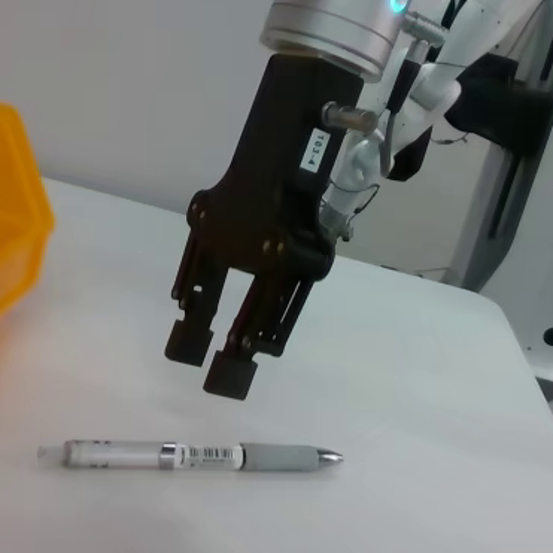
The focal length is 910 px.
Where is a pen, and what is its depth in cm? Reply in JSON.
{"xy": [78, 455], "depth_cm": 39.6}
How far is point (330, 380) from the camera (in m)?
0.543
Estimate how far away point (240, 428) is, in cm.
46.3
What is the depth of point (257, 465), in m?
0.424
